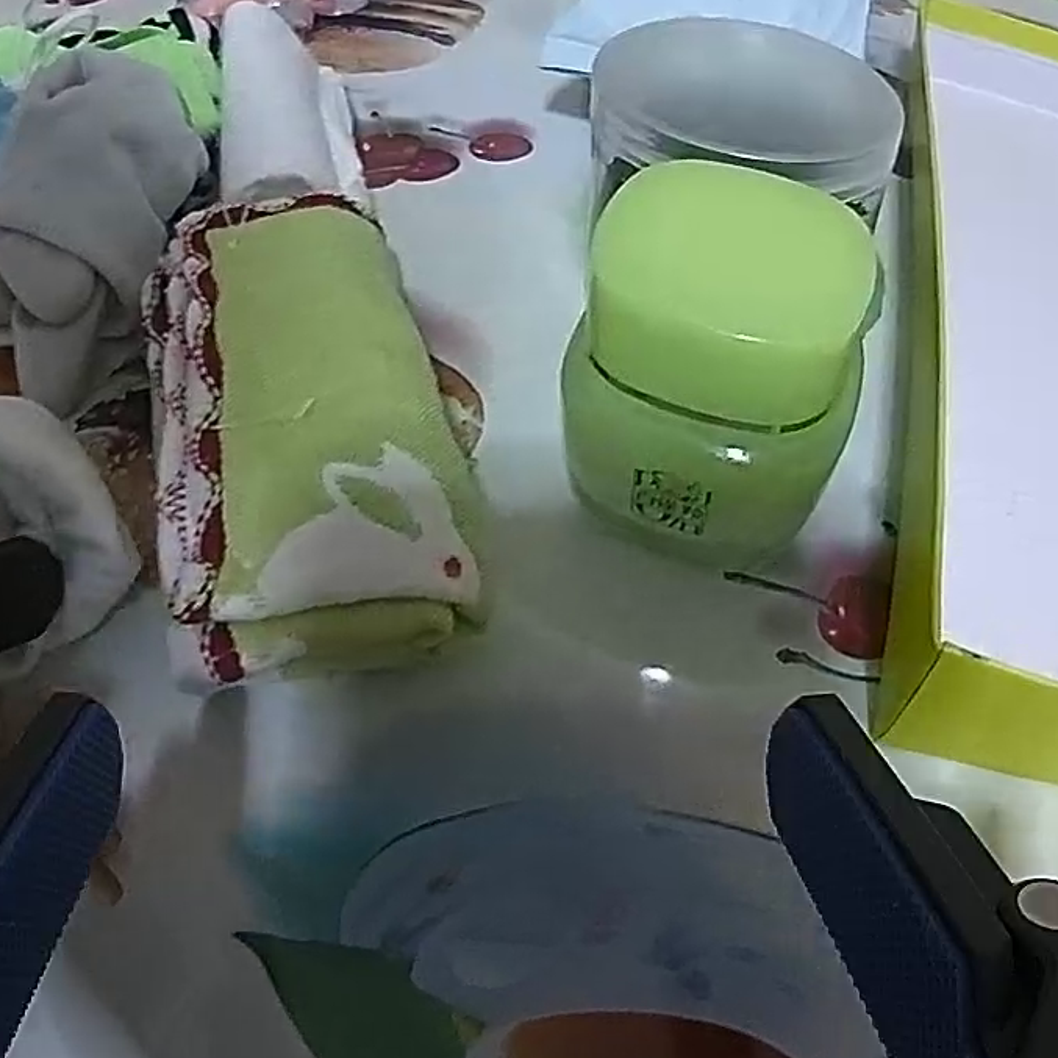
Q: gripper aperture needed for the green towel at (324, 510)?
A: about 2.0 inches
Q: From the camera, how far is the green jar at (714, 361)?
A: about 5.6 inches
